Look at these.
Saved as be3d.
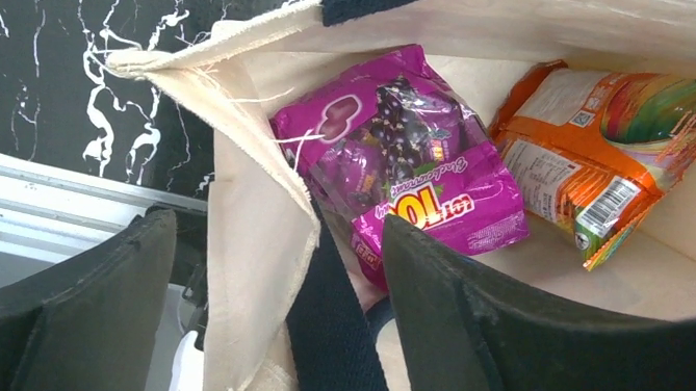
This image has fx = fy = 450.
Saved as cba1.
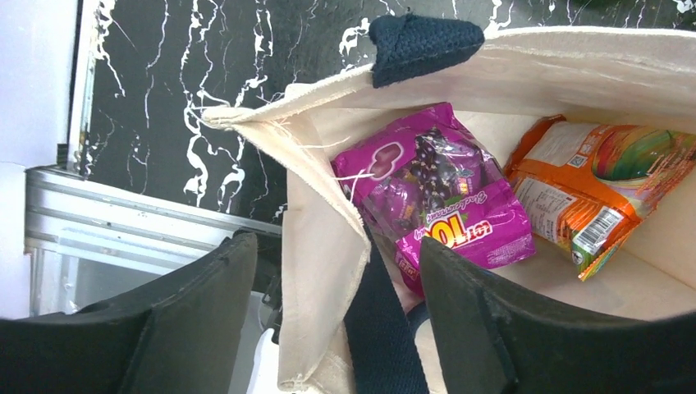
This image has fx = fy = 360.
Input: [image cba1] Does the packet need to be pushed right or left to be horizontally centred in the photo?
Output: Left.
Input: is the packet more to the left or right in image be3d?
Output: Right.
